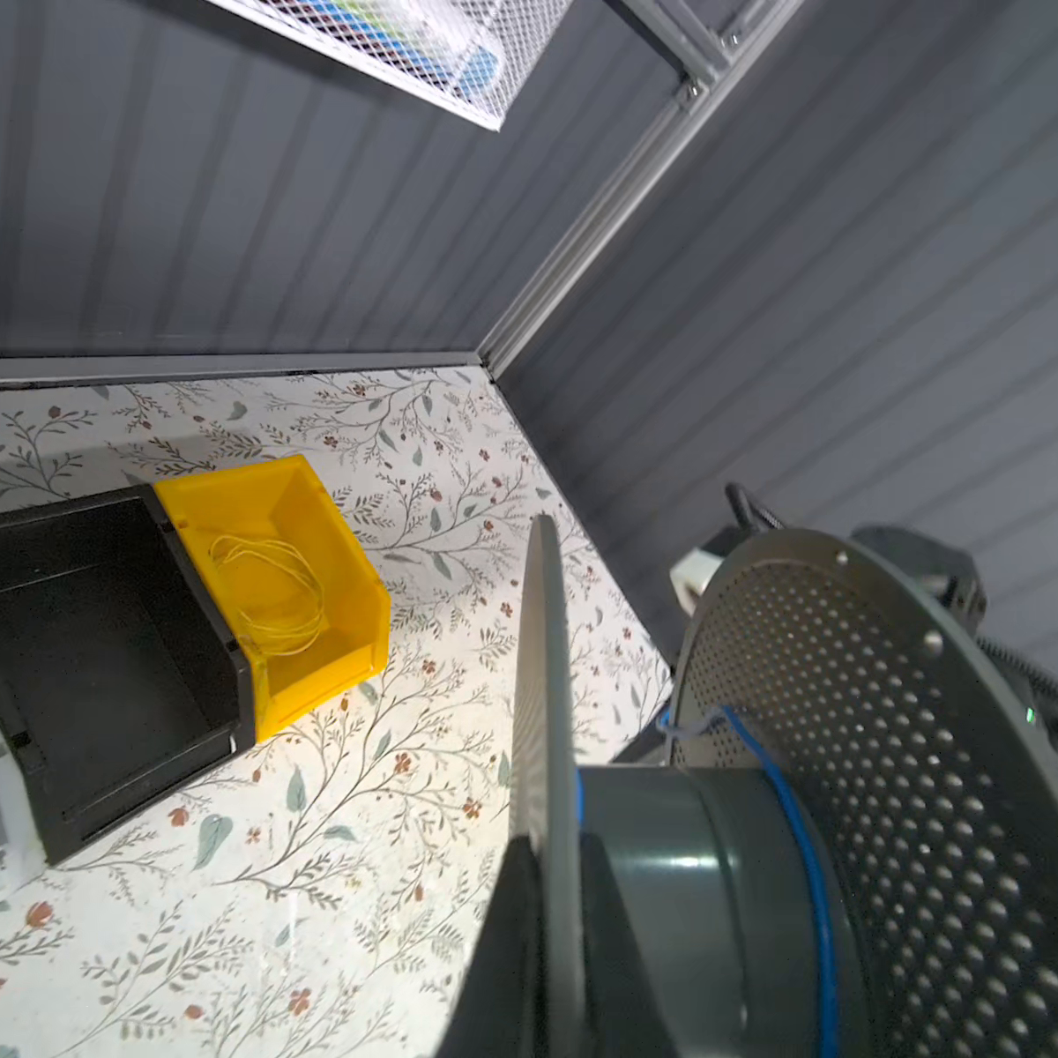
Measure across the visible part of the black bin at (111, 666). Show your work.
Actual size ~ 18.0 cm
Opposite edges: (39, 506), (162, 793)
Size in the image = sqrt((162 - 39)**2 + (793 - 506)**2) = 312 px
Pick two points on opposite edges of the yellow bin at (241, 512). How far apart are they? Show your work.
Actual size ~ 18.2 cm
Opposite edges: (241, 467), (334, 694)
Size in the image = sqrt((334 - 241)**2 + (694 - 467)**2) = 245 px
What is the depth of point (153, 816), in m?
0.387
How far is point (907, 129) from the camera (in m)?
0.599
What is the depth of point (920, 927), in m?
0.096
